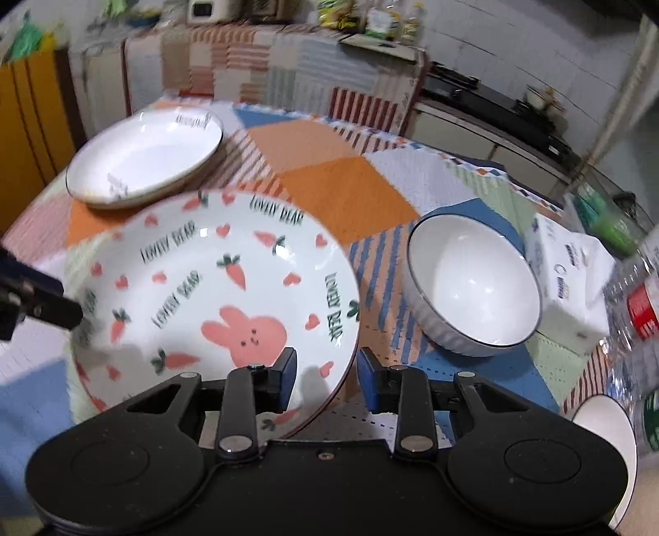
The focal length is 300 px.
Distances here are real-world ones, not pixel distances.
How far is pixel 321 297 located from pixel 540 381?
0.220m

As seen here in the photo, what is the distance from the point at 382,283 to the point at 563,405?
21.9cm

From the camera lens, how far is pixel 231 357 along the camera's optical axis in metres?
0.192

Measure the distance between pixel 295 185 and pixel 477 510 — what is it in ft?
1.074

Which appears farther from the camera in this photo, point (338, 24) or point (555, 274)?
point (338, 24)

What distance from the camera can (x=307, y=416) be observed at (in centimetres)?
14.2

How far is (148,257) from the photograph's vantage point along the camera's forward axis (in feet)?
0.692

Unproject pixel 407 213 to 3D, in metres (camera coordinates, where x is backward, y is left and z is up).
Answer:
(-0.323, -0.091, 0.080)

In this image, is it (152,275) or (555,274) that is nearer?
(152,275)

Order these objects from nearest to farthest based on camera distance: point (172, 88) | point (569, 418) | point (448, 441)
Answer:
1. point (448, 441)
2. point (569, 418)
3. point (172, 88)

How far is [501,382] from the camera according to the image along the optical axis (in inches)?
8.71

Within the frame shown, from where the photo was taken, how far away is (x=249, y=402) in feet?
0.245

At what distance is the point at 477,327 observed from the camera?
0.774 ft

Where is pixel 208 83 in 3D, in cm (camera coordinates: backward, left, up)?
(-104.3, 49.9, 87.3)

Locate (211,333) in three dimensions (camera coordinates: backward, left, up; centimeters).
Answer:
(-19.9, 7.7, -3.2)

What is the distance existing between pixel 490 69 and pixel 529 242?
1.337 m

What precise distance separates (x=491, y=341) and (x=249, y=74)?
1.259m

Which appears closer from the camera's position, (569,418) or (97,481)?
(97,481)

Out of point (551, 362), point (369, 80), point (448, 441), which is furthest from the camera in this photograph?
point (369, 80)

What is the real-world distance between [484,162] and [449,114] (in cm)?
70.9

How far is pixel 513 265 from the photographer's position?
0.227m

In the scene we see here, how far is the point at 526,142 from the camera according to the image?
3.117ft

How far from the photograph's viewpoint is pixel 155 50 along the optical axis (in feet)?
2.990
